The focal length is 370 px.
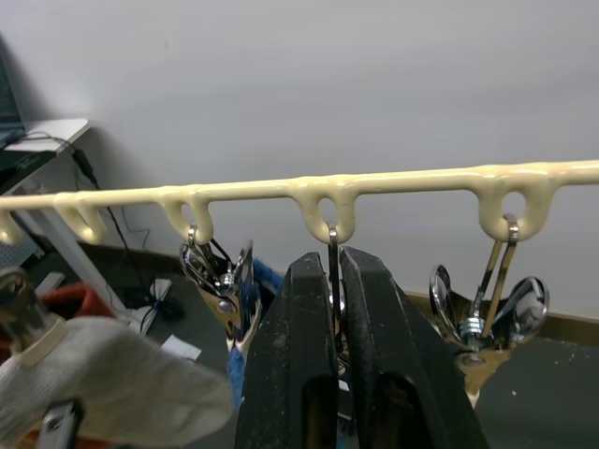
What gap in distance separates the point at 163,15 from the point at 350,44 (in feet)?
1.217

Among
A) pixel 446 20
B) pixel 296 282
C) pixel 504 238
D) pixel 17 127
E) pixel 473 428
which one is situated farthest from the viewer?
pixel 17 127

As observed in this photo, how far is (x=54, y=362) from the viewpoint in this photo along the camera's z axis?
0.761 feet

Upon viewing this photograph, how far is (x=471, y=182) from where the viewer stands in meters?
0.104

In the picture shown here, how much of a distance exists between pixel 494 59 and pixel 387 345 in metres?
0.674

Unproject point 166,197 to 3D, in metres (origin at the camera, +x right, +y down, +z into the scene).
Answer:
(-0.049, -0.008, 0.132)

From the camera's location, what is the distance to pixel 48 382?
0.748 ft

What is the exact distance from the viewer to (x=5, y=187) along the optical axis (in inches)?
29.35

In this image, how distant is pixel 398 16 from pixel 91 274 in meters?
0.965

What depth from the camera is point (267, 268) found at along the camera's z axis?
0.163 meters

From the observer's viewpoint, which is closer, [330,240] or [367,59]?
[330,240]

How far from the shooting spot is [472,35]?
0.583 meters

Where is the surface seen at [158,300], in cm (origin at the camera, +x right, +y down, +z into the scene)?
(-46.0, 25.9, 118.3)

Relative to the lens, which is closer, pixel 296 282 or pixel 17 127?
pixel 296 282

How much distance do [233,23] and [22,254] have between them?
48.28 inches

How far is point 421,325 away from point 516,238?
58 mm

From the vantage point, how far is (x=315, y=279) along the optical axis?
0.272 ft

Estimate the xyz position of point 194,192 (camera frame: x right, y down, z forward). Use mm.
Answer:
(-37, -10, 127)

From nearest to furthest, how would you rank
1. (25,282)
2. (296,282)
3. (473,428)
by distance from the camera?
(473,428) → (296,282) → (25,282)

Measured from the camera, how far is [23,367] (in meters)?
0.225

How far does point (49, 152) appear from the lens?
2.682ft

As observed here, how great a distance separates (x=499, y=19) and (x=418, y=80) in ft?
0.475
